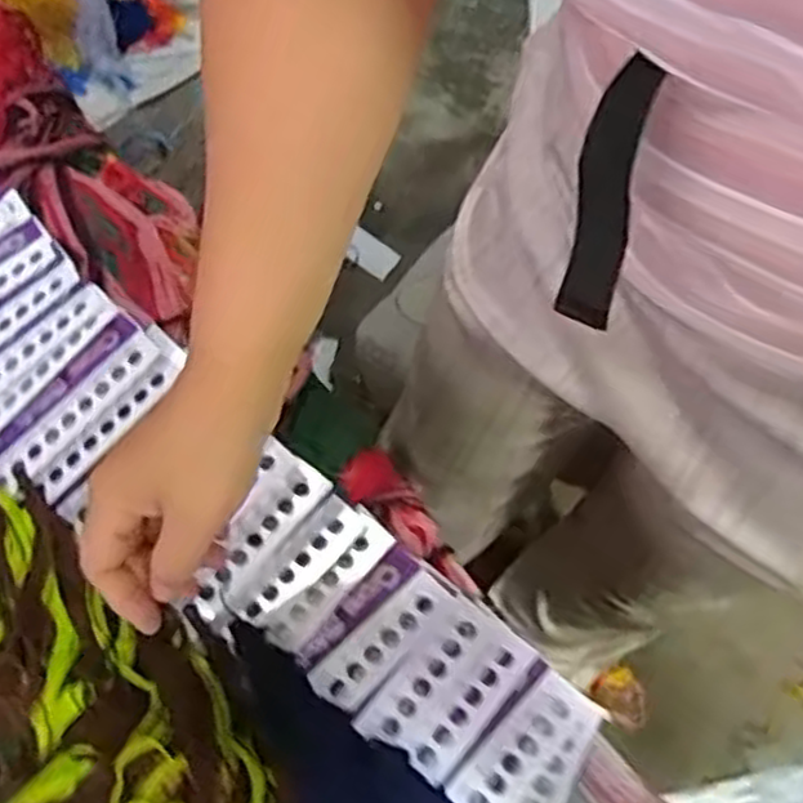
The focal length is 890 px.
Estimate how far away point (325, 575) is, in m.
0.52
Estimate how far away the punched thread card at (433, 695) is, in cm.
49.8
